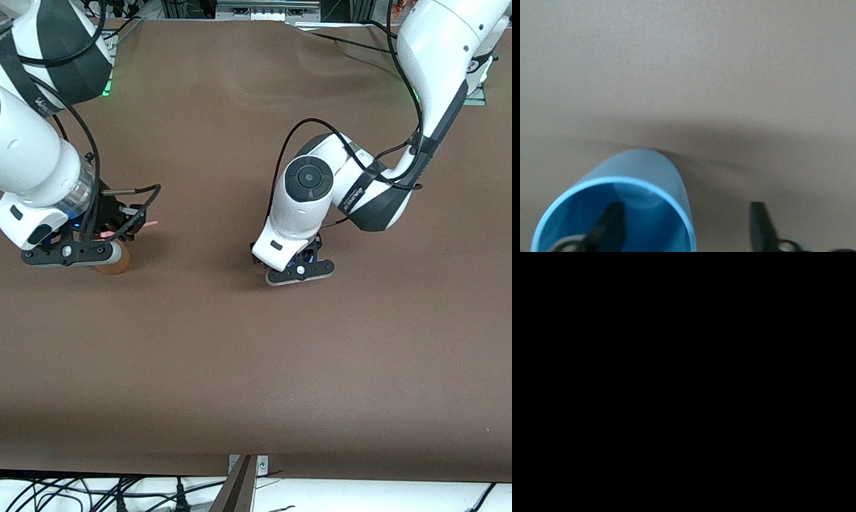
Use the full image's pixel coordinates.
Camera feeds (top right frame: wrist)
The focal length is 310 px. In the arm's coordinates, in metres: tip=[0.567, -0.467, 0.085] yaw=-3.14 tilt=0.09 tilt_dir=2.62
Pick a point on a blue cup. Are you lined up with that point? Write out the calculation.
Blue cup: at (640, 171)
Going straight down, the gripper lands at: (686, 215)
Error right in the image ~ -0.024 m
Error up in the image ~ 0.024 m
Image right, in the arm's axes = (cos(yaw), sin(yaw)) = (cos(-3.14), sin(-3.14)) = (-1.000, -0.002)
Image up, in the arm's axes = (-sin(yaw), cos(yaw)) = (0.002, -1.000)
Move = error right * image right + error up * image up = -0.024 * (-1.000, -0.002) + 0.024 * (0.002, -1.000) = (0.024, -0.024) m
Goal = tip + move = (0.567, -0.467) + (0.024, -0.024) = (0.591, -0.491) m
Length of the move = sqrt(0.024**2 + (-0.024)**2) = 0.034 m
Lined up (within 0.02 m)? 0.034 >= 0.02, so no
